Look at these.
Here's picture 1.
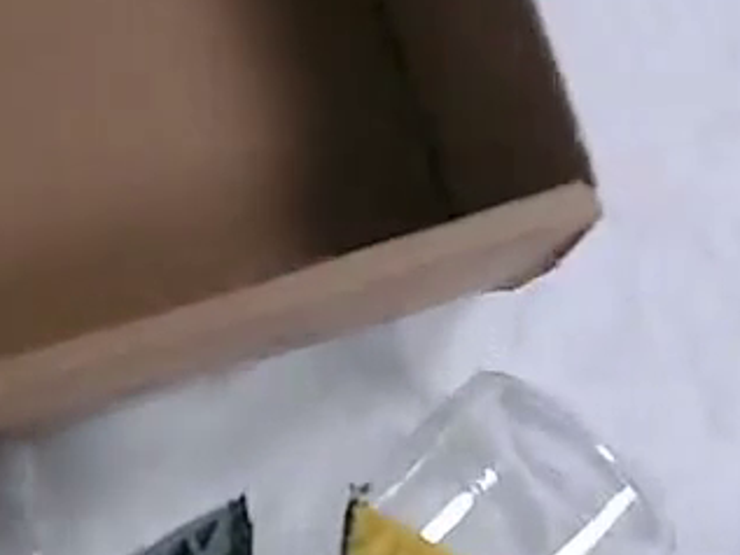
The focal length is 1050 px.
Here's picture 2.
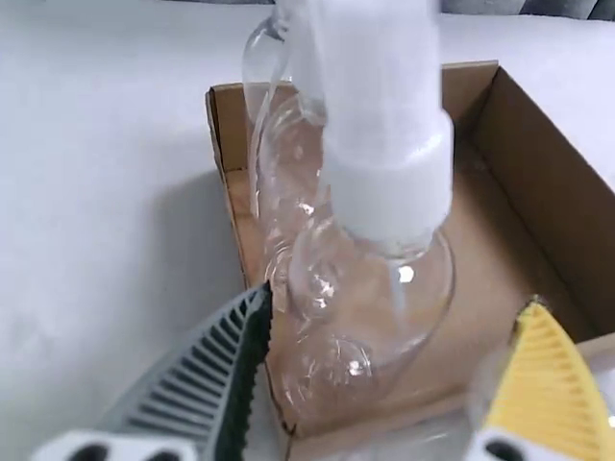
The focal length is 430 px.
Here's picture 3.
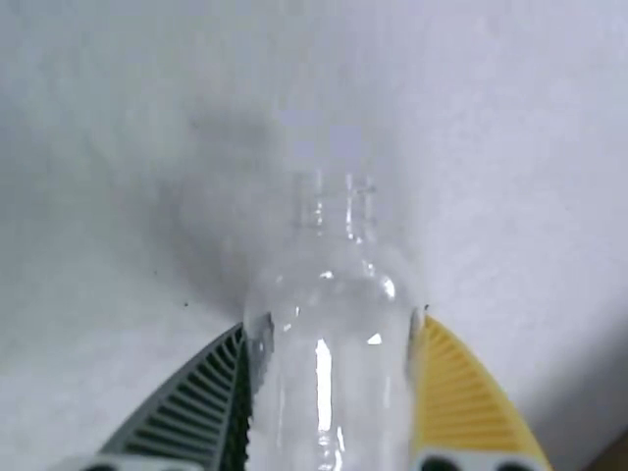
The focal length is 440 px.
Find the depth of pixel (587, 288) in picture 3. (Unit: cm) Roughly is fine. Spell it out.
fifteen centimetres

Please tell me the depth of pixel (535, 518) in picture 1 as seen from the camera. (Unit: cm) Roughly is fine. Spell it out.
nineteen centimetres

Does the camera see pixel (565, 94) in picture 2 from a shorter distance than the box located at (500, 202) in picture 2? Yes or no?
no

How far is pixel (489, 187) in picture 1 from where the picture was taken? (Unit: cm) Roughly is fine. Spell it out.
eighteen centimetres

